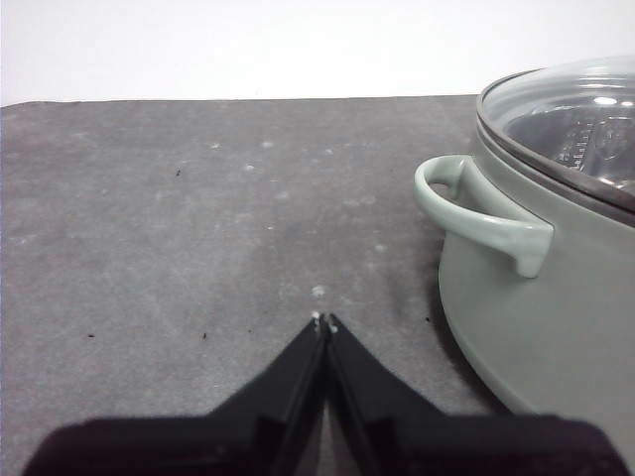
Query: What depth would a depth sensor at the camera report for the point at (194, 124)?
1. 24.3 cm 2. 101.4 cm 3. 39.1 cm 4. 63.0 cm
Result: 4.
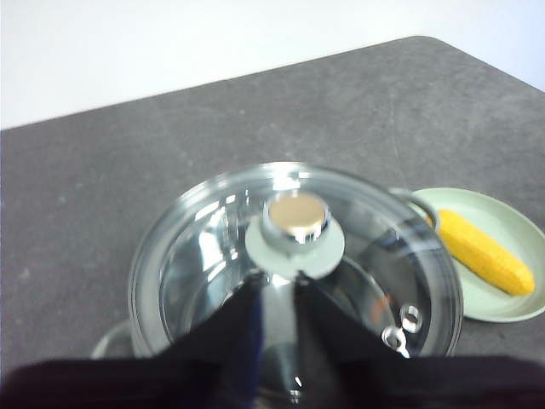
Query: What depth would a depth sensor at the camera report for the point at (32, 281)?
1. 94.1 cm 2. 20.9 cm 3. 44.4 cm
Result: 3.
